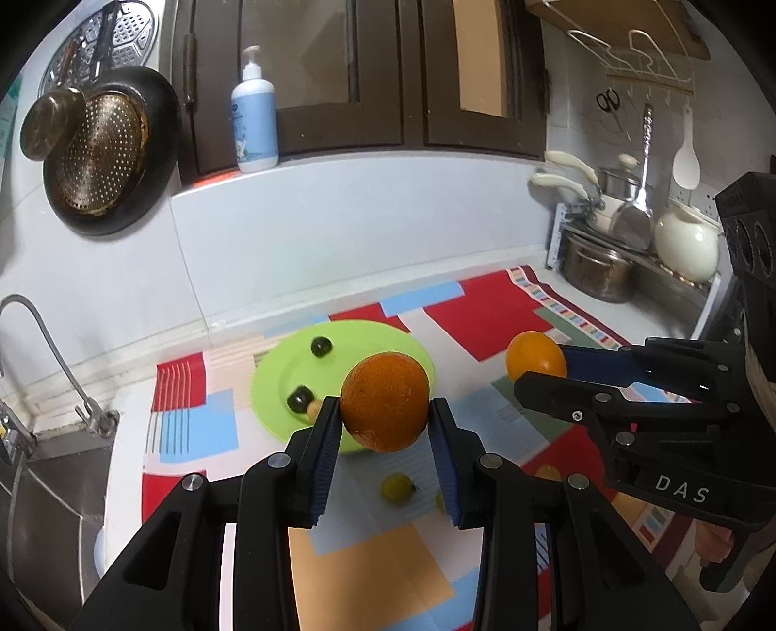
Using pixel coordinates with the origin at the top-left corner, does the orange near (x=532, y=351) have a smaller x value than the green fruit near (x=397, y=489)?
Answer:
no
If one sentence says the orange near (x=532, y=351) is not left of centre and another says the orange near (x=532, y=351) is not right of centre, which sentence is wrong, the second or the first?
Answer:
the second
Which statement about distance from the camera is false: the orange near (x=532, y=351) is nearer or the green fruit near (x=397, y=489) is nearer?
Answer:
the green fruit is nearer
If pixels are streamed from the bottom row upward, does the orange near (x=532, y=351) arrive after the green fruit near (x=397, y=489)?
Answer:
yes
